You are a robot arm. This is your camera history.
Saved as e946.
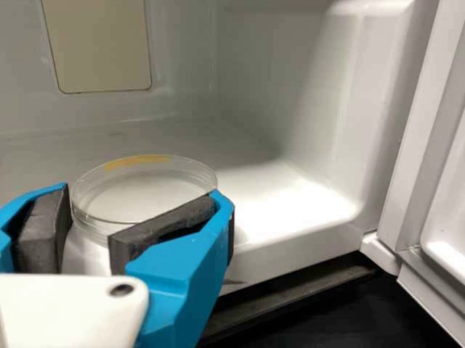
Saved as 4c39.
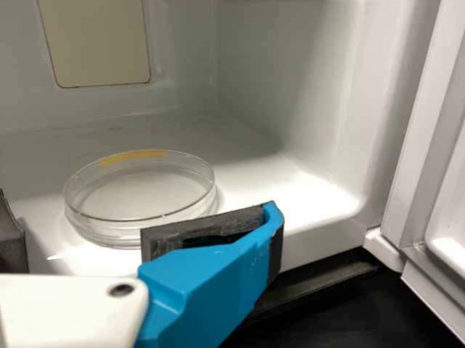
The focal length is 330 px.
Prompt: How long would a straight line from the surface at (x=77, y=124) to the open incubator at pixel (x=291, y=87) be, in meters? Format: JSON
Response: {"answer_m": 0.271}

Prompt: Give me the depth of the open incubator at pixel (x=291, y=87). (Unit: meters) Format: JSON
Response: {"answer_m": 0.290}

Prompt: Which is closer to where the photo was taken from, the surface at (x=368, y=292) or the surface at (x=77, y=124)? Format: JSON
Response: {"answer": "surface at (x=368, y=292)"}

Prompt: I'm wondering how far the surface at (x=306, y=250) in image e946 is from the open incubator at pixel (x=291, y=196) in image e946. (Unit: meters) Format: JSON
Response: {"answer_m": 0.049}

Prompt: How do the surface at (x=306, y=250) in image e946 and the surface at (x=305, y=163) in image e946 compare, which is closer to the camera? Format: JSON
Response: {"answer": "surface at (x=306, y=250) in image e946"}

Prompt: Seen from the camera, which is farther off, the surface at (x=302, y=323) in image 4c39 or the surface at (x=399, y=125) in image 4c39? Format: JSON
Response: {"answer": "surface at (x=302, y=323) in image 4c39"}

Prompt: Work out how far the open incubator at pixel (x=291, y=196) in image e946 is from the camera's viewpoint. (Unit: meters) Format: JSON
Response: {"answer_m": 0.264}

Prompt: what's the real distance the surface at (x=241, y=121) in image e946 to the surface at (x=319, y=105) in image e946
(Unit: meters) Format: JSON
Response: {"answer_m": 0.160}

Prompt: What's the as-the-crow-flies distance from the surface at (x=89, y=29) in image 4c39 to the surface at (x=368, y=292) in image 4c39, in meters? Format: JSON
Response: {"answer_m": 0.384}

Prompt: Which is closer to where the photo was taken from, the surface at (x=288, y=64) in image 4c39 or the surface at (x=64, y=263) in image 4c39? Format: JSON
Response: {"answer": "surface at (x=64, y=263) in image 4c39"}

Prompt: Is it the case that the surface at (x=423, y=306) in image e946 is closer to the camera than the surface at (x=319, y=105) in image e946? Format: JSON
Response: {"answer": true}

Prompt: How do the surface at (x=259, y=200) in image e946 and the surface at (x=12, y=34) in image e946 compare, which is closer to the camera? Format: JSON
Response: {"answer": "surface at (x=259, y=200) in image e946"}

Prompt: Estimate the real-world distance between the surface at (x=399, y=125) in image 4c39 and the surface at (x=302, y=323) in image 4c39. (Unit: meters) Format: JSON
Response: {"answer_m": 0.150}

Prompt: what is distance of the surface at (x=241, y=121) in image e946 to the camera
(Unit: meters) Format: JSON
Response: {"answer_m": 0.407}

